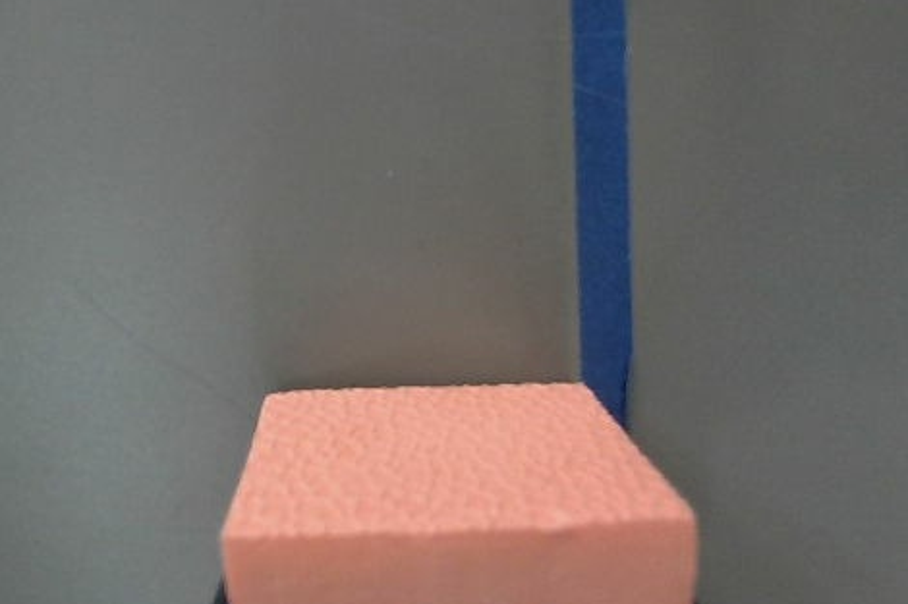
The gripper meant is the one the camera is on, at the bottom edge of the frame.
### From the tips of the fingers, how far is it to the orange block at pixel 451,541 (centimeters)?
5.3 centimetres.

